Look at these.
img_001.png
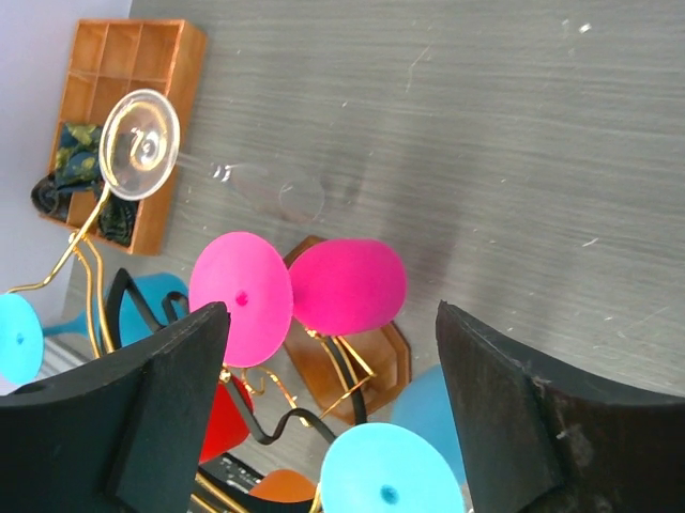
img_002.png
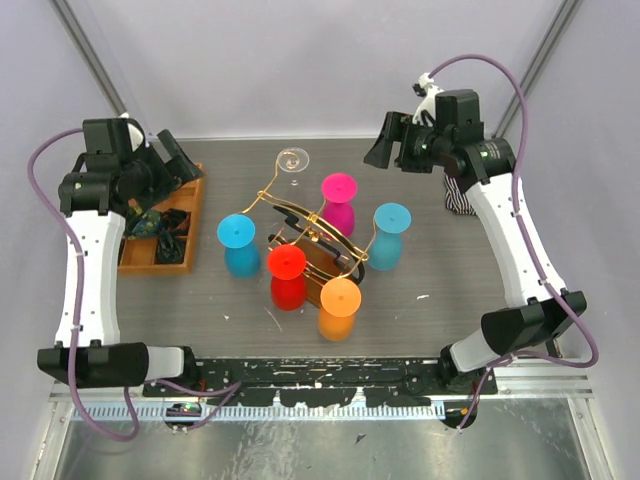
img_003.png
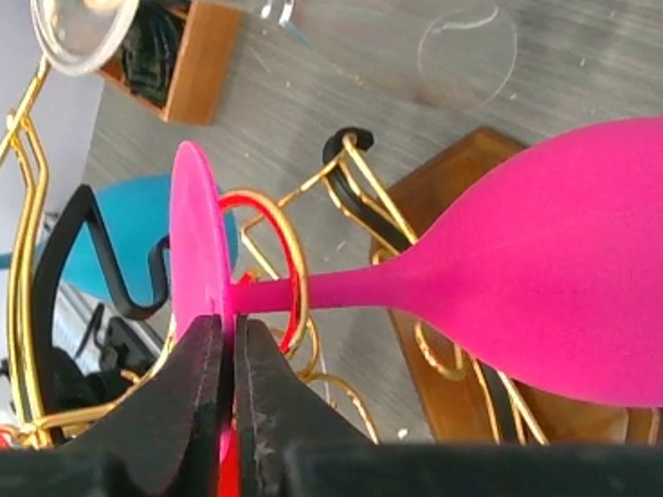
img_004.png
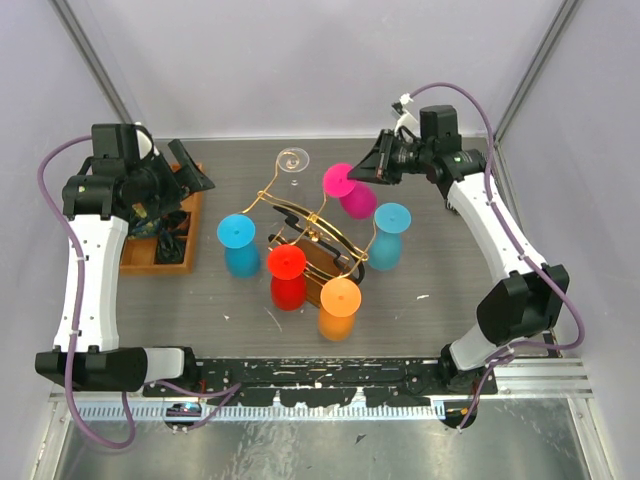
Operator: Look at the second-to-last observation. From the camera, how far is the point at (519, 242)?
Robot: 0.172 m
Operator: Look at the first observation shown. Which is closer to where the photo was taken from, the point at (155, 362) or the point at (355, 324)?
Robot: the point at (155, 362)
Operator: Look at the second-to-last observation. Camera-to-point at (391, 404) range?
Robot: 0.495 m
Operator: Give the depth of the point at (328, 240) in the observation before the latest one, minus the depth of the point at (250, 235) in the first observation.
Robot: 0.297 m
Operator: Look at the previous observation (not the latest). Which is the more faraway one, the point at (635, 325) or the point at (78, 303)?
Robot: the point at (78, 303)
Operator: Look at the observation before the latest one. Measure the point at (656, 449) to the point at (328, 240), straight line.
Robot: 0.496 m
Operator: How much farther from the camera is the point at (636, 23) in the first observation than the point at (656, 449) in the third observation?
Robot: 0.351 m
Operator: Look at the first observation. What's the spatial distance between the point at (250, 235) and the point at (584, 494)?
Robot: 0.198 m
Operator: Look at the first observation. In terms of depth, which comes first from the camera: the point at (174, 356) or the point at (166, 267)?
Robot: the point at (174, 356)
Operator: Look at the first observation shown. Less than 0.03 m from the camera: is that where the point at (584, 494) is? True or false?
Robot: false
